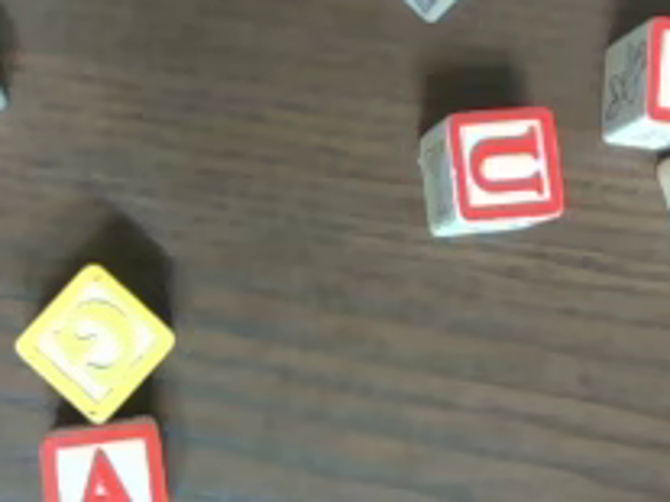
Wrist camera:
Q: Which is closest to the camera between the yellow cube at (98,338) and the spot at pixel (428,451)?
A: It looks like the yellow cube at (98,338) is nearer.
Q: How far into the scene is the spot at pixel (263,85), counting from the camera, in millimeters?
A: The camera is 308 millimeters from the spot at pixel (263,85).
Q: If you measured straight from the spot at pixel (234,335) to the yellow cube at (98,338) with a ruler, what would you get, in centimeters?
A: It's about 4.8 centimeters.
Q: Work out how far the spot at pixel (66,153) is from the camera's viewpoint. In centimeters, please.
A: I'd estimate 29.6 centimeters.
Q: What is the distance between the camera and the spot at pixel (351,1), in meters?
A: 0.316 meters or so.
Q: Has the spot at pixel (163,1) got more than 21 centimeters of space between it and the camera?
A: yes
